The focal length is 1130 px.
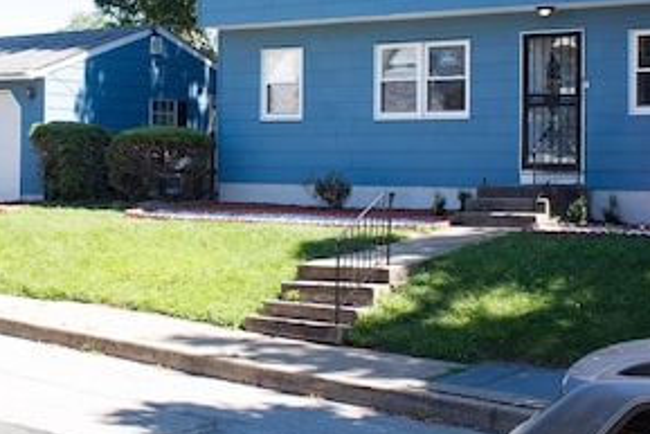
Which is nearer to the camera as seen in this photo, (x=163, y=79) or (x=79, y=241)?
(x=79, y=241)

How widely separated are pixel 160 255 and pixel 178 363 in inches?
168

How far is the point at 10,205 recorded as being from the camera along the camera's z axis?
2128 cm

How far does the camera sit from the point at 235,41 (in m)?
21.6

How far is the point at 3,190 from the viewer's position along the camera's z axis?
23.7 meters

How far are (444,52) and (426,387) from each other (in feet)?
35.8

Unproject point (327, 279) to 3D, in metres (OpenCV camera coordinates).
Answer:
(0.01, 0.70, 12.99)

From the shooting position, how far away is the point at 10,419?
27.9 feet

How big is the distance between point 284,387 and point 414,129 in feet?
33.5

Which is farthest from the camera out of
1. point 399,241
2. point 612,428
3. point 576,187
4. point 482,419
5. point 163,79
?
point 163,79

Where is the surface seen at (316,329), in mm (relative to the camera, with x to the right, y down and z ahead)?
(-108, 1154, 11900)

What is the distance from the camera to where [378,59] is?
66.3 ft

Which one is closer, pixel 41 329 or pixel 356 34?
pixel 41 329

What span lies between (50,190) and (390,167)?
6.97m

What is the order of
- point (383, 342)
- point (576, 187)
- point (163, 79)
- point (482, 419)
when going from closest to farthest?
point (482, 419), point (383, 342), point (576, 187), point (163, 79)

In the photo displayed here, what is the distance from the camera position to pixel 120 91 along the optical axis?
987 inches

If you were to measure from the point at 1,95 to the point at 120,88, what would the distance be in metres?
2.72

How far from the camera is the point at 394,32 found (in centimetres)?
2005

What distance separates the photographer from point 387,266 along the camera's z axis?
12.9 meters

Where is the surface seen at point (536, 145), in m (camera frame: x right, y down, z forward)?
(3.38, -1.19, 18.91)

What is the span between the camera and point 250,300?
1295cm

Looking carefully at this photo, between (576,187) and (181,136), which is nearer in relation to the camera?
(576,187)

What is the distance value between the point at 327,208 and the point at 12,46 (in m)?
11.0
